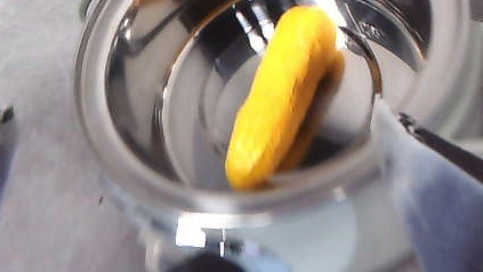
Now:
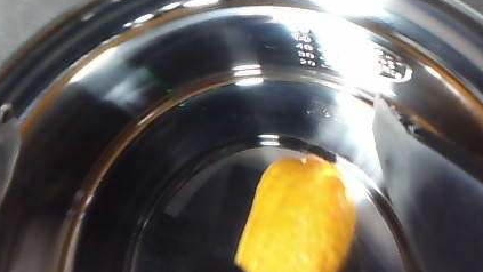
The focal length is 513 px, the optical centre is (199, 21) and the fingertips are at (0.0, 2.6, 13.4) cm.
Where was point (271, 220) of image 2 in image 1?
[284, 28]
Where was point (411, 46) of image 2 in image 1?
out of view
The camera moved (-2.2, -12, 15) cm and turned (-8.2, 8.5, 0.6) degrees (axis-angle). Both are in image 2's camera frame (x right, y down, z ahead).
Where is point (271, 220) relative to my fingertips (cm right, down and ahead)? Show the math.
Match in image 1: (284, 28)
Lens distortion: small
Corrected for the turn = (284, 28) rotated by (8.2, -8.5, -0.6) degrees = (207, -46)
Shift in y = -46 - 220 = -266 px
Pixels from centre = -46 - 21 = -67 px
Depth = (focal length * move down - pixels from centre * move ahead) / shift = (513 * (-12) - (-67) * 15) / (-266) = (-6156 - (-1005)) / (-266) = -5151 / (-266) = 19.4 cm
Right of the camera = (x - centre x) * depth / focal length = (271 - 199) * 19.4 / 513 = 2.7 cm
Down from the camera = (y - centre y) * depth / focal length = (220 - 21) * 19.4 / 513 = 7.5 cm
From the fingertips = (right, down, depth) - fingertips = (2.7, 7.5, 19.4) - (0.0, 2.6, 13.4) = (2.7, 4.9, 6.0) cm
Would closing now pinch that exact spot? no
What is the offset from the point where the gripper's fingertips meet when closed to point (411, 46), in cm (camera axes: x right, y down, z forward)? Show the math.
Match in image 1: out of view, so can't triangulate
Depth ≈ 18.4 cm
Right of the camera = (x - centre x) * depth / focal length = (411 - 199) * 18.4 / 513 = 7.6 cm
Down from the camera = (y - centre y) * depth / focal length = (46 - 21) * 18.4 / 513 = 0.9 cm
From the fingertips = (right, down, depth) - fingertips = (7.6, 0.9, 18.4) - (0.0, 2.6, 13.4) = (7.6, -1.7, 5.0) cm
Would closing now pinch that exact spot? no
